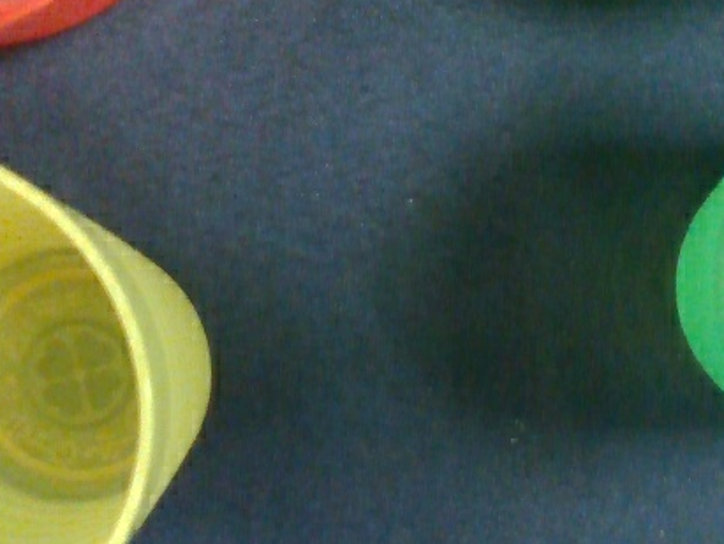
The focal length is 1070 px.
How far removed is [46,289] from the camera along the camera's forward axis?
9.16 inches

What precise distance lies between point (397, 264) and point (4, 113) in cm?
8.9

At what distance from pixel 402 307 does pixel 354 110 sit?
0.142 ft

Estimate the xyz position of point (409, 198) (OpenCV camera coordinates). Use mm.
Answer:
(10, -16, 229)

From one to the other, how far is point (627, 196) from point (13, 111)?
13.2 centimetres

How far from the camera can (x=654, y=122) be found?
0.225 metres

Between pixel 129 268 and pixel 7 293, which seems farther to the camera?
pixel 7 293

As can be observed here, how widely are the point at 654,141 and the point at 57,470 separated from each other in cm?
14.4

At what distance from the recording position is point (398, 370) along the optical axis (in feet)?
0.749

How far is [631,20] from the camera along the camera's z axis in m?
0.226

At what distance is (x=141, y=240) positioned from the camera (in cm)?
23.3

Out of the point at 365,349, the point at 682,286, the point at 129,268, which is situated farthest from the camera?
the point at 365,349

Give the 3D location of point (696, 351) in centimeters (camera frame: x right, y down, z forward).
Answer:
(6.7, 1.6, 20.9)

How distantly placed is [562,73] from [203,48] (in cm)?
7.7

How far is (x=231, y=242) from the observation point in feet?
0.760

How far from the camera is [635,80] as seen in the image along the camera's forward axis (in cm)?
22.5

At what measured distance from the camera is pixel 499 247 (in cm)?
22.7

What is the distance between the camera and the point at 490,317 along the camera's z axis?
22.7 cm

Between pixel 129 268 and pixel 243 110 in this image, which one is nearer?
pixel 129 268

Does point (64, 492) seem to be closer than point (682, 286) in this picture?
No

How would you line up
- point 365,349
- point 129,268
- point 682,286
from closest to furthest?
point 129,268, point 682,286, point 365,349

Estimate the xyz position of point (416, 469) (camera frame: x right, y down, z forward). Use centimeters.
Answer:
(1.2, 4.2, 22.8)
